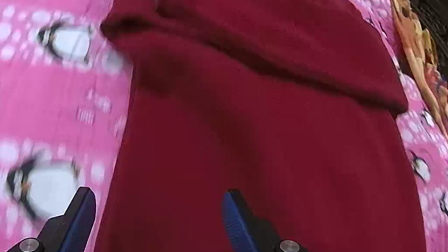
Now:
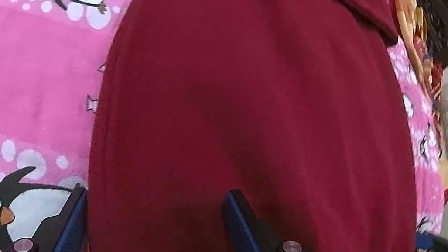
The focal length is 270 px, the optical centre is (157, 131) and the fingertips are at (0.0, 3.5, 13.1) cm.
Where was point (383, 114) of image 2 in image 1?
[392, 201]
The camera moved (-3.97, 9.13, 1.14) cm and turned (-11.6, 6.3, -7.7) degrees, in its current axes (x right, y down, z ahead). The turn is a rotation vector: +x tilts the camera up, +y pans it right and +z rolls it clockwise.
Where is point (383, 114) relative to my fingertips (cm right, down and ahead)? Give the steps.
Same point in image 1: (392, 201)
Lens distortion: too large to triangulate
Depth by eye ≈ 21.3 cm
Right of the camera ≈ 24.2 cm
Down from the camera ≈ -1.8 cm
Offset = (right, down, depth) − fingertips = (24.2, -1.8, 21.3) − (0.0, 3.5, 13.1) = (24.2, -5.3, 8.2) cm
Between the fingers? no
